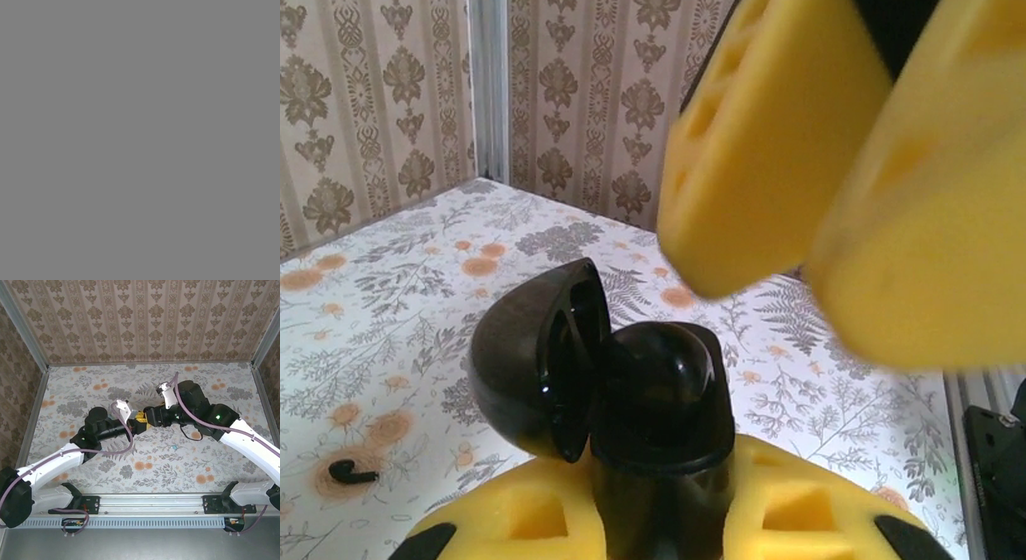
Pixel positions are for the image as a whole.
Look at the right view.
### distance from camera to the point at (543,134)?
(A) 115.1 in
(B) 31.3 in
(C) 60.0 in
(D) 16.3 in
B

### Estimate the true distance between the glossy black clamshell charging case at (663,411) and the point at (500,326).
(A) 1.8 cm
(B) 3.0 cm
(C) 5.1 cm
B

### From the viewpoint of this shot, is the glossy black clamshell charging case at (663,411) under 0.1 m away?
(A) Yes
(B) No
A

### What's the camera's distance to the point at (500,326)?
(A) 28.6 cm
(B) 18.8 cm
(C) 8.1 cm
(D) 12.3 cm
C

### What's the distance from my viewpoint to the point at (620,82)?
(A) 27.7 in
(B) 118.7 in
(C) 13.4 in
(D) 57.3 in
A

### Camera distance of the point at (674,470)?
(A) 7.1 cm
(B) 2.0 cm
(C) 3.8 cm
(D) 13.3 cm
A

